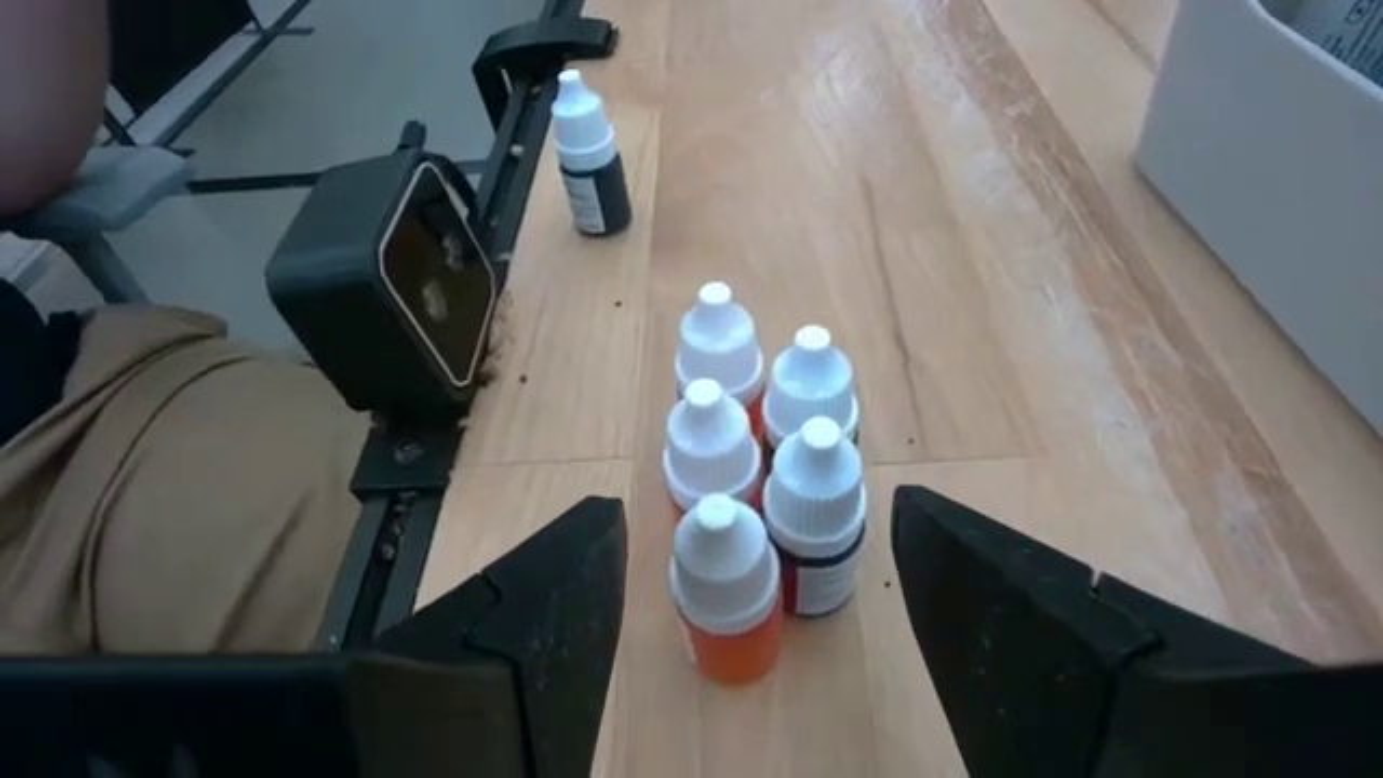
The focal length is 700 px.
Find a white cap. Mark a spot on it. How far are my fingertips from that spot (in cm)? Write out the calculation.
Where the fingertips would meet: at (763, 509), depth ≈ 10.9 cm
White cap: at (722, 571), depth ≈ 10.5 cm
Ahead = object depth - fingertip depth = 10.5 - 10.9 = -0.4 cm
Right of the fingertips ≈ -0.6 cm
Down from the fingertips ≈ 0.9 cm
Total distance = √(ahead² + right² + down²) = √((-0.4)² + (-0.6)² + 0.9²) = 1.2 cm
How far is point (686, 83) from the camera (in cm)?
28.1
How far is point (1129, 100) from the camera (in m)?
0.245
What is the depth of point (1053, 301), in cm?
18.6
